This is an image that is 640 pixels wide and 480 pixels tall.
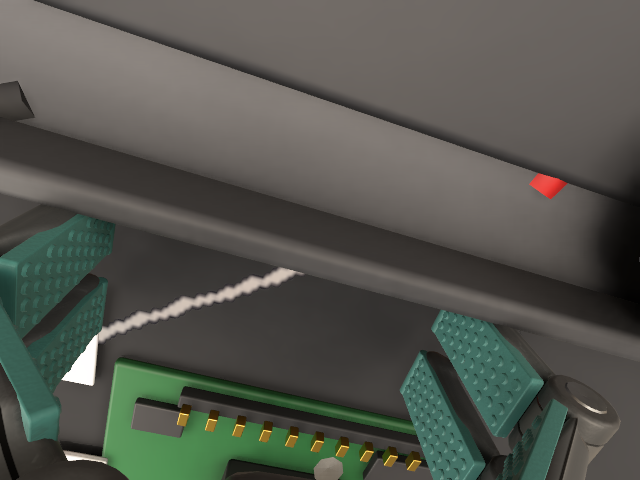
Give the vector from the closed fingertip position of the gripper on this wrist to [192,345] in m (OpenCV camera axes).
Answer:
(-0.041, 0.022, 0.035)

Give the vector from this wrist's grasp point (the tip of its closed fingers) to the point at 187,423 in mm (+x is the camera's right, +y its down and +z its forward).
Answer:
(-48, 63, 51)

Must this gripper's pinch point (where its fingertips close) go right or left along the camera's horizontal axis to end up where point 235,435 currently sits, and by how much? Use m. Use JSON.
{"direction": "left", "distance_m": 0.023}

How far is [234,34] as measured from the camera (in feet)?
0.32

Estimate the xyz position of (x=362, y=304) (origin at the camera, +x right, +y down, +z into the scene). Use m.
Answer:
(0.017, 0.026, 0.160)

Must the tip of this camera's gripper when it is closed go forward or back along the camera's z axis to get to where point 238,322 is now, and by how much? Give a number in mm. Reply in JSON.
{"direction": "forward", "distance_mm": 30}

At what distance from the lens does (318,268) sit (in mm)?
102

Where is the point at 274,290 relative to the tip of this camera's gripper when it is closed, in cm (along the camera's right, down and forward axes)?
(-0.4, -0.3, 2.3)

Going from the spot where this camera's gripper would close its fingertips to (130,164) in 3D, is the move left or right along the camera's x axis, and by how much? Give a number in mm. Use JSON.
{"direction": "left", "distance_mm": 38}

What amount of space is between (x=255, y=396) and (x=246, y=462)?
0.05m

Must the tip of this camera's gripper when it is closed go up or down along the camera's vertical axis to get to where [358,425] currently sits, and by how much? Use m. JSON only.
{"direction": "down", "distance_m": 0.064}

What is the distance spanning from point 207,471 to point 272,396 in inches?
2.52

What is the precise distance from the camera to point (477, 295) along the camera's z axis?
0.357 ft

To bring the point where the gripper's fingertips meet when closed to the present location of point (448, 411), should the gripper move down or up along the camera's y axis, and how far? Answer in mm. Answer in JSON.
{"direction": "down", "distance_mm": 30}

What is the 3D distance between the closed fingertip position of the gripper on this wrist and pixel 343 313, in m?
0.04

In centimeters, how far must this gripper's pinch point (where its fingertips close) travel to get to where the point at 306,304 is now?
2.8

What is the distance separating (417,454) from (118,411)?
0.458 feet

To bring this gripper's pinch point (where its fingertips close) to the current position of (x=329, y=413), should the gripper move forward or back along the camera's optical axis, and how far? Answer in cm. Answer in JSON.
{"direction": "forward", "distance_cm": 5.0}

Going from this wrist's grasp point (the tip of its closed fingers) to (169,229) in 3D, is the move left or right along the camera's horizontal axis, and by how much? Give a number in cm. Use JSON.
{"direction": "left", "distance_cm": 2.3}

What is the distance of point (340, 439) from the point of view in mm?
181
